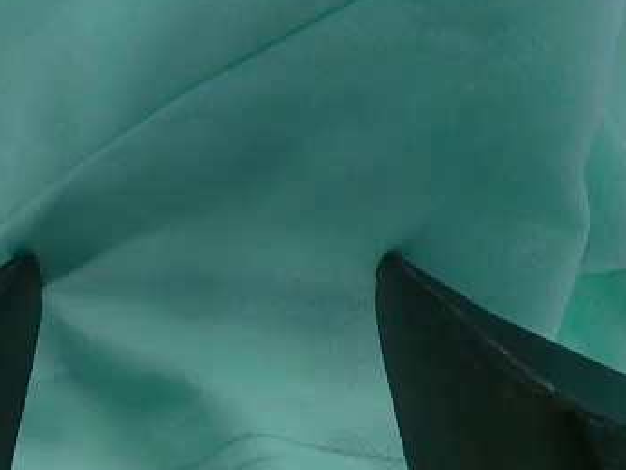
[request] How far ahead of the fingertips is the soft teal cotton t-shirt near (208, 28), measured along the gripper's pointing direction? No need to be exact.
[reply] 2 cm
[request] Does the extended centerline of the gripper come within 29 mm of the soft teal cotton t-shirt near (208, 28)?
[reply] no
